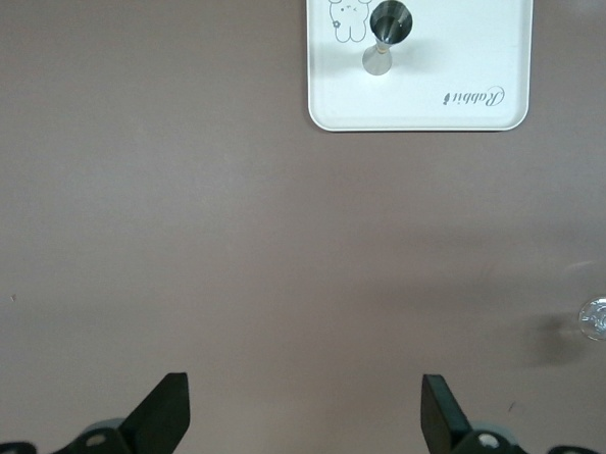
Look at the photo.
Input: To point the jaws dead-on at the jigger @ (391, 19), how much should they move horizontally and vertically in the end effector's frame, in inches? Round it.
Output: Right: 3 inches / up: 11 inches.
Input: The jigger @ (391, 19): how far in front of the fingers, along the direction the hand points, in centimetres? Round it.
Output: 30 centimetres.
